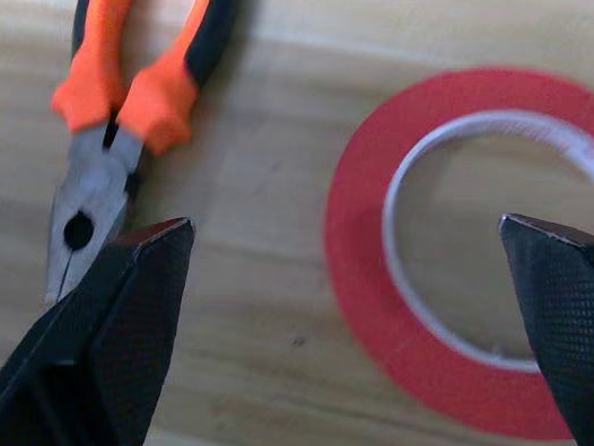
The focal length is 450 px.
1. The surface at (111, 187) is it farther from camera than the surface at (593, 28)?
No.
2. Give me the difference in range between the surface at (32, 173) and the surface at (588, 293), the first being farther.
81 millimetres.
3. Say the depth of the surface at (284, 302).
139 millimetres.
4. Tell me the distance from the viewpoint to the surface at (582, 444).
72 millimetres.
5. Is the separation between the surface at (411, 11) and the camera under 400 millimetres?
Yes.
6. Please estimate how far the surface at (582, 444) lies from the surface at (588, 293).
25 millimetres.
